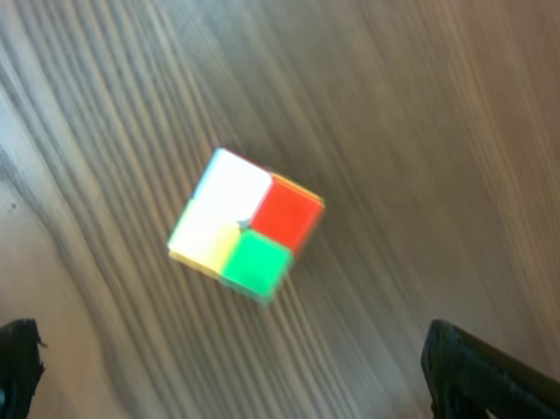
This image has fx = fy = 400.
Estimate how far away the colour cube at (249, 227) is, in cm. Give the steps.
Physical span ≈ 5.1 cm
Edge pixels: (190, 198), (297, 252)
Span in pixels = √((297 − 190)² + (252 − 198)²) = 120 px
Depth = focal length × physical span ÷ span in pixels = 400 × 5.1 ÷ 120 = 17.0 cm
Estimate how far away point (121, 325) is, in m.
0.23
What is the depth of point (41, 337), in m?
0.23
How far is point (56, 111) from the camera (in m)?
0.21
